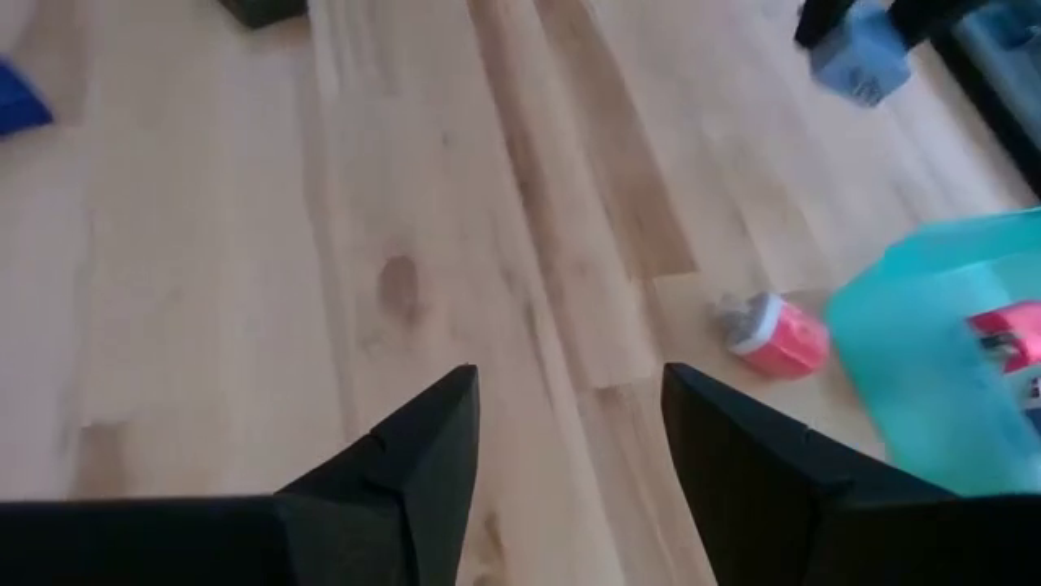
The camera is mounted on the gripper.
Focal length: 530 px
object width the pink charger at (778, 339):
0.034 m
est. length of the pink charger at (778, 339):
0.055 m
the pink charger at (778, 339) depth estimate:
0.236 m
